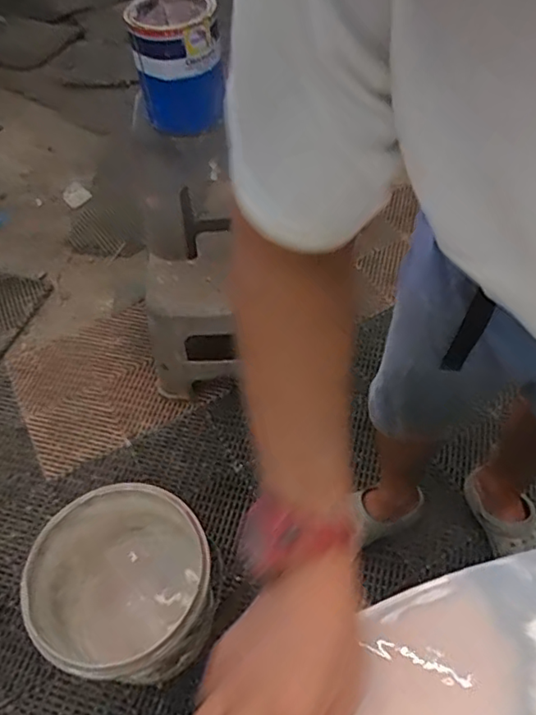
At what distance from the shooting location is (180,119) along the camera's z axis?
1.113 meters

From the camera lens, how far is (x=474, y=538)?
126.4 cm

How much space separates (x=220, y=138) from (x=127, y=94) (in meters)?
1.606

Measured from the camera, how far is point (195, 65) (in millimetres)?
1042

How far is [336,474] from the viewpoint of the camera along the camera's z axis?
0.405 m

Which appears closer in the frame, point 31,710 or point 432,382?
point 432,382

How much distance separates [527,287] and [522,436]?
1074mm

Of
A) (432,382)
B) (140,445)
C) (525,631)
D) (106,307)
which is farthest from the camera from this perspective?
(106,307)

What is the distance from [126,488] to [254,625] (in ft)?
2.251

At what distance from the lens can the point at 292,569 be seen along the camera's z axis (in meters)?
0.395

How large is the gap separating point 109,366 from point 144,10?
2.801 ft

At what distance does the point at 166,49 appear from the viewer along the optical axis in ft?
3.348

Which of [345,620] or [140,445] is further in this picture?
[140,445]

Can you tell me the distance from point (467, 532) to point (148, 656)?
731 millimetres

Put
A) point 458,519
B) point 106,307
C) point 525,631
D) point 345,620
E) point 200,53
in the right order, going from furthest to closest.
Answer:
point 106,307, point 458,519, point 200,53, point 525,631, point 345,620

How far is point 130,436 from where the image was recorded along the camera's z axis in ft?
4.727

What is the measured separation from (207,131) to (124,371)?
2.254 ft

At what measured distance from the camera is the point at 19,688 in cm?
112.6

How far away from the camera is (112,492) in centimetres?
104.2

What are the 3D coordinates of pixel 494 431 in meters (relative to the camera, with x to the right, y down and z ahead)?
(0.519, 0.170, 1.343)

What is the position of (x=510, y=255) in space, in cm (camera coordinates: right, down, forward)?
(12.5, -5.2, 29.9)

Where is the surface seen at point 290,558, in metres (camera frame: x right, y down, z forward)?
(0.015, 0.136, 0.397)

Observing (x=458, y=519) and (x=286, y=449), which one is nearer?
(x=286, y=449)
